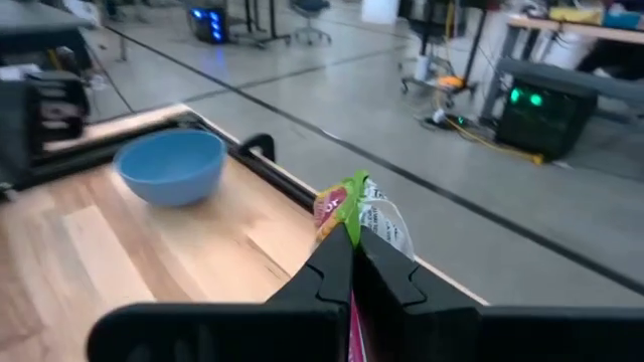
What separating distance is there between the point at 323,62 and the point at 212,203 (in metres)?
4.025

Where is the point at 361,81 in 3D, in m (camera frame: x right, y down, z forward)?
(0.445, -1.130, 3.688)

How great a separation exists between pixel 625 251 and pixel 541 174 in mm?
707

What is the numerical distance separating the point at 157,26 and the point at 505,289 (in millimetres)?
5980

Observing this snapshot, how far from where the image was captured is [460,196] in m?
2.013

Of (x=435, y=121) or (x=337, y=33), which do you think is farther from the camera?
(x=337, y=33)

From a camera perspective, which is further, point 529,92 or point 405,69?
point 405,69

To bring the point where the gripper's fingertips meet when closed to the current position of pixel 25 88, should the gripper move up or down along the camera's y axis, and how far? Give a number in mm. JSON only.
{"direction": "up", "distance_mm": 84}

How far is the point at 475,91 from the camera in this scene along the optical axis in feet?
10.616

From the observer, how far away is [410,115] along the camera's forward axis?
299.5 cm

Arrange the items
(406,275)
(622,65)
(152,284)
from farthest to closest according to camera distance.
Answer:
(622,65), (152,284), (406,275)

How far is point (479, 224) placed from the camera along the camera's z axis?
1.816 meters

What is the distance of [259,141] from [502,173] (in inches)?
83.76

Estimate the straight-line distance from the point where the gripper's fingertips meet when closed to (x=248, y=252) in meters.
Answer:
0.338

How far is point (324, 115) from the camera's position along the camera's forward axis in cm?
293.7

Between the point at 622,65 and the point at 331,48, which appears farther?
the point at 331,48

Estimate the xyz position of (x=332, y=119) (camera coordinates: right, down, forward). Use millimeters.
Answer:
(91, -555, 2885)

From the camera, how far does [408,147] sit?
2.519 m

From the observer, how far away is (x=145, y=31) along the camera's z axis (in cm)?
503.1

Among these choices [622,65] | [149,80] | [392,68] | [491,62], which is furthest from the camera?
[392,68]

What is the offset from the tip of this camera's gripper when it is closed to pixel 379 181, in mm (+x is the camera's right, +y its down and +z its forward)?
(364, -24, 2025)

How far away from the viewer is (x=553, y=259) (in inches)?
63.62

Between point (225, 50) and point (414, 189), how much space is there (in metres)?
3.659

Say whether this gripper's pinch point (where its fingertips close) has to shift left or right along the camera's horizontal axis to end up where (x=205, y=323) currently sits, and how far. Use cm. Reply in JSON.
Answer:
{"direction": "left", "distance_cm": 2.3}

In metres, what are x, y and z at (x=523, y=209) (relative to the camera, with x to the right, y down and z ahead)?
(1.193, 0.162, 1.929)

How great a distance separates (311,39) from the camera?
514.4 cm

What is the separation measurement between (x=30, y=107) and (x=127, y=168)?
9.65 inches
